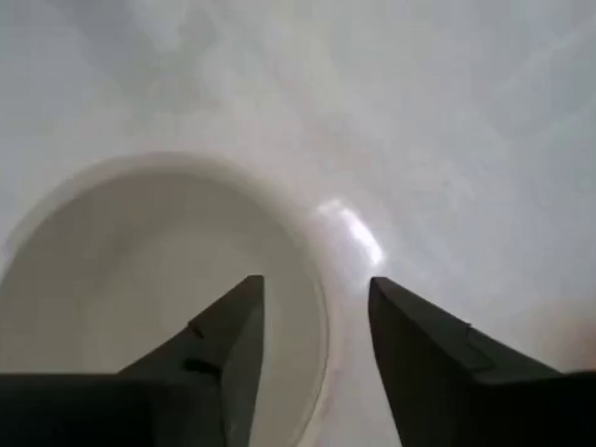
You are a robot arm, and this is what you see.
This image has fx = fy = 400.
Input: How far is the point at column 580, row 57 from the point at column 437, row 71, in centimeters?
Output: 9.3 cm
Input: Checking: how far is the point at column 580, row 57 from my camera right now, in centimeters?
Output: About 28.4 cm from the camera.
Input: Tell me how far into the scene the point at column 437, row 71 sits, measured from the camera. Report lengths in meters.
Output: Looks like 0.291 m.
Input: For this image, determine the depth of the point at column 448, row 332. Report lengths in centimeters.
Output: Maybe 7.4 cm.
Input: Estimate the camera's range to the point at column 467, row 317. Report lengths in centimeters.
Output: Roughly 24.1 cm.
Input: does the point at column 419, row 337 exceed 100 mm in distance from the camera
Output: No.
